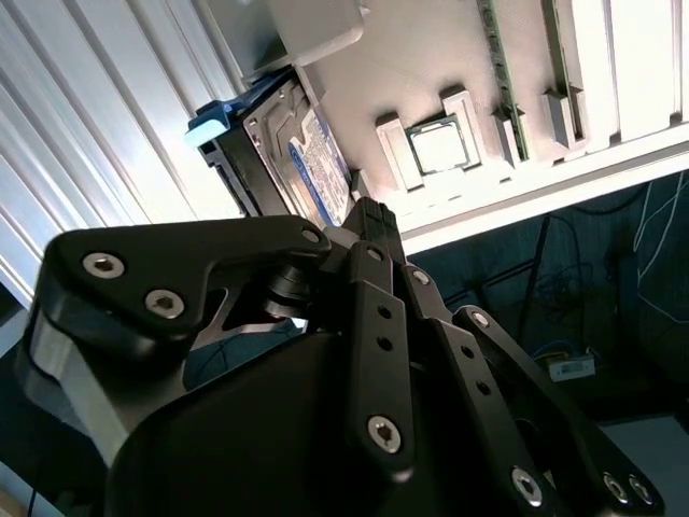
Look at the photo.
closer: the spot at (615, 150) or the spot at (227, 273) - The spot at (227, 273).
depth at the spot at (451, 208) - 34 cm.
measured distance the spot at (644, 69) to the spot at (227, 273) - 32 cm.
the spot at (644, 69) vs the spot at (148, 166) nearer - The spot at (644, 69).
